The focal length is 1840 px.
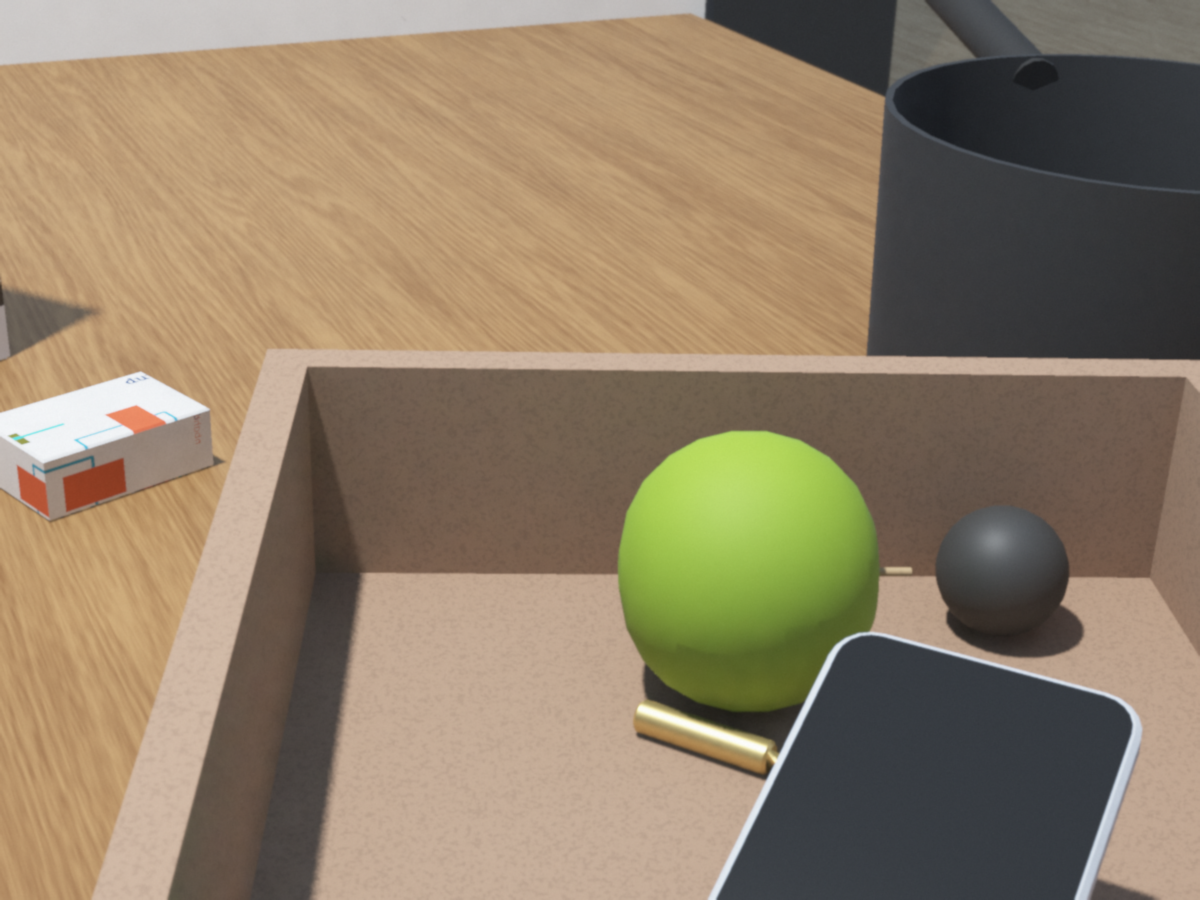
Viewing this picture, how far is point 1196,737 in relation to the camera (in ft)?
1.710

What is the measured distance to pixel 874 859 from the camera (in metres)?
0.403

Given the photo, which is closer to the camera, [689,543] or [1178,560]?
[689,543]

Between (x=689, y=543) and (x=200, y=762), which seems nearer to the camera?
(x=200, y=762)

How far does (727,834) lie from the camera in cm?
47.4

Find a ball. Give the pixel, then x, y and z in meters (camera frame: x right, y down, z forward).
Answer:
(1002, 570), at (0.119, 0.036, 0.545)

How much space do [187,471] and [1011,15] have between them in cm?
473.7

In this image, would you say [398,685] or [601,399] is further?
[601,399]

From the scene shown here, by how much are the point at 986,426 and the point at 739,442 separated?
0.111m

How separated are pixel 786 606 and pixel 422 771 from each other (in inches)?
4.24

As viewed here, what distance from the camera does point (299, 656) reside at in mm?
545

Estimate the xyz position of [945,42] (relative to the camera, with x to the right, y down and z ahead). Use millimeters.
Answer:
(890, -1049, 4731)

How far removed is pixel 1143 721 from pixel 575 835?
173mm

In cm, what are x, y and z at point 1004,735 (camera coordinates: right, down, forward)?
(9.3, 6.6, 42.2)

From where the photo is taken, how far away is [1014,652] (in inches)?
22.04

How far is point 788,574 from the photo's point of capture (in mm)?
481

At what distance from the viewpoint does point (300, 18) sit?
125.5 centimetres

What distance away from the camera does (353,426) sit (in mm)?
569
